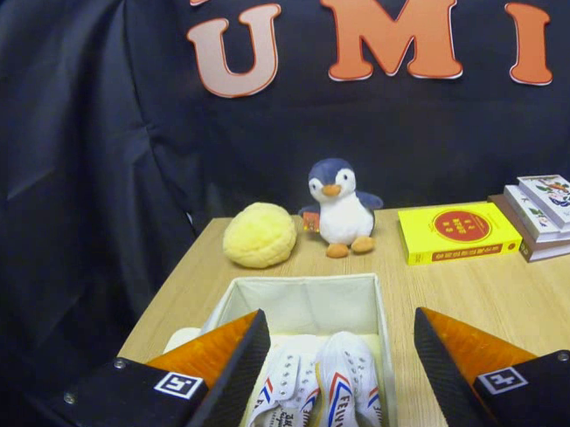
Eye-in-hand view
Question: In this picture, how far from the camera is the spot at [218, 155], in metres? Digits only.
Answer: 0.963

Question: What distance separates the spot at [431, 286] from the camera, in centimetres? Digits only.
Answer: 48.2

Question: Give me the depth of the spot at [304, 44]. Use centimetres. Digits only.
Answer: 67.3

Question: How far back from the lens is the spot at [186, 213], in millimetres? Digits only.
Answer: 1104

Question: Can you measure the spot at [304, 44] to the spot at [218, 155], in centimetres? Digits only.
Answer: 50.4

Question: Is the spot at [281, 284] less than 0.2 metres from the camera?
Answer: No.

